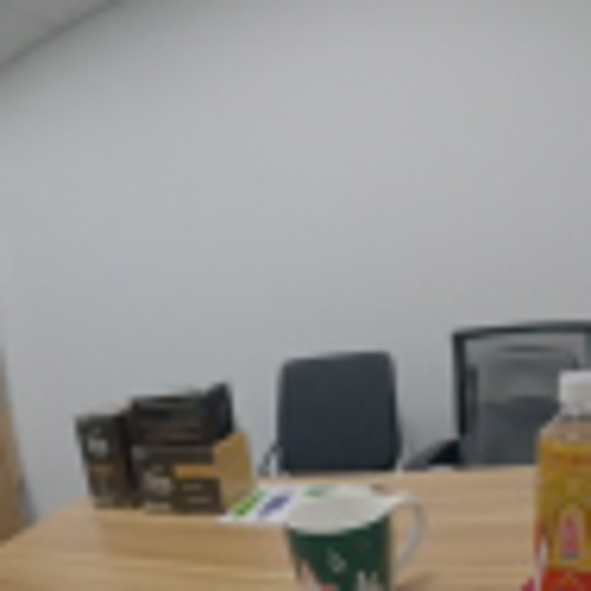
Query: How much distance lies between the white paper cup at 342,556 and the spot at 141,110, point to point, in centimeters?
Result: 214 centimeters
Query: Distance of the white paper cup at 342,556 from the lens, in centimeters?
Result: 36 centimeters
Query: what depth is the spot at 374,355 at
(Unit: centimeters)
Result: 167 centimeters
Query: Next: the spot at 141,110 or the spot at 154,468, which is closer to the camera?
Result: the spot at 154,468
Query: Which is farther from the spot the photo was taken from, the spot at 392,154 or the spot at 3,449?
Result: the spot at 3,449
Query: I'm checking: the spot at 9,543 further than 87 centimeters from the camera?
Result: no
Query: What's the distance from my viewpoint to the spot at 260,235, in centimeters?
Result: 197 centimeters
